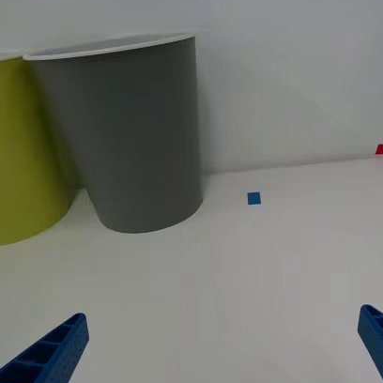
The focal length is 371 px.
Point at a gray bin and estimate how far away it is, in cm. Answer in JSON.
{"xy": [127, 130], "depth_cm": 43.1}
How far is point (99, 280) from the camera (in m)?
0.436
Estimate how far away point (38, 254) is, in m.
0.511
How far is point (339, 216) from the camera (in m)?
0.471
